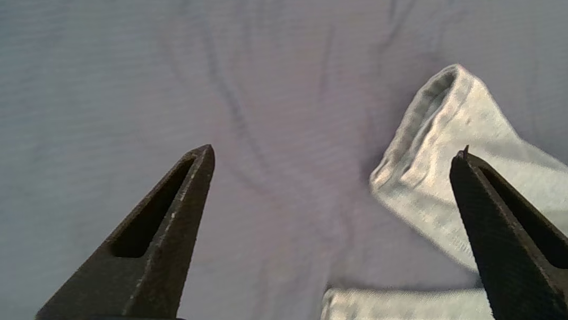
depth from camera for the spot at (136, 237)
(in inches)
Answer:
3.4
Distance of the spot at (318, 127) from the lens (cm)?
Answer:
30.3
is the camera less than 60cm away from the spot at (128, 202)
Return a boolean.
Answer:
true
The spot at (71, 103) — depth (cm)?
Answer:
28.4
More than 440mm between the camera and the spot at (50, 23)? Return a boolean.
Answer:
false
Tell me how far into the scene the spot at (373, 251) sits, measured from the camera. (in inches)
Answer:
11.1
